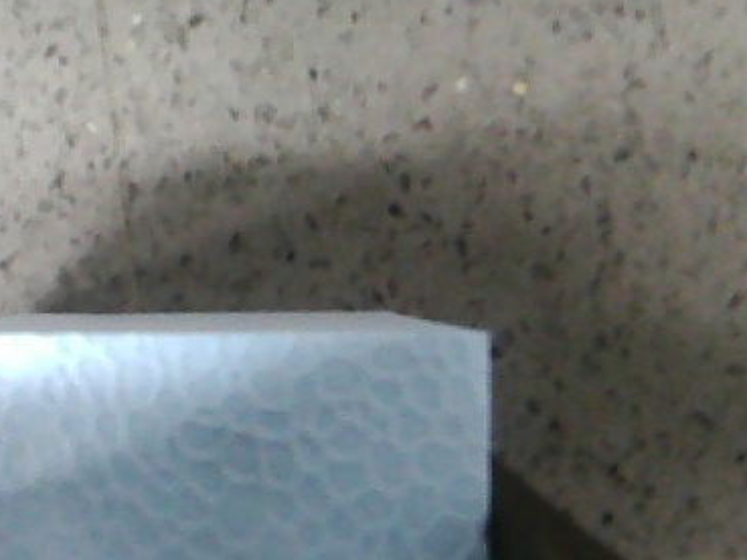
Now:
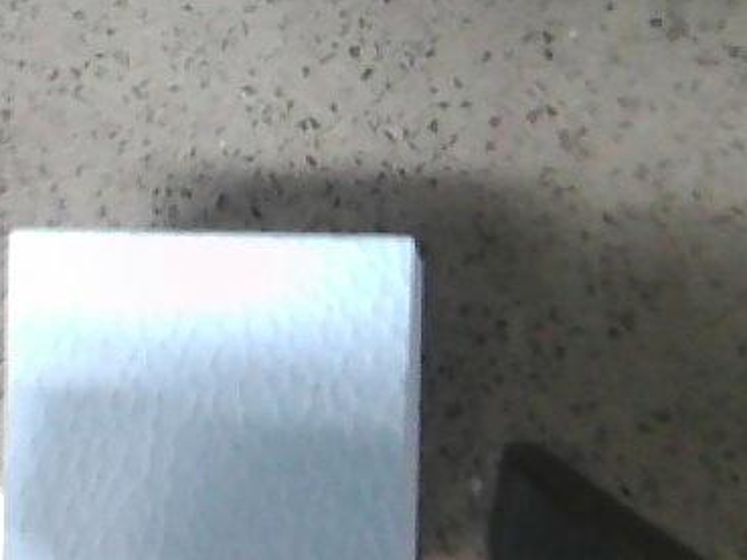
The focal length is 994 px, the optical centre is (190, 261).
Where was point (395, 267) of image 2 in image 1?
moved
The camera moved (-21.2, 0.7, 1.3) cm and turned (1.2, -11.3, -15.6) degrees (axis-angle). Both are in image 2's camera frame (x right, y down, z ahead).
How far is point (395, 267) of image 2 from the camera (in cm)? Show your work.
Match in image 1: it moved, so can't triangulate
Estimated depth ≈ 13.3 cm
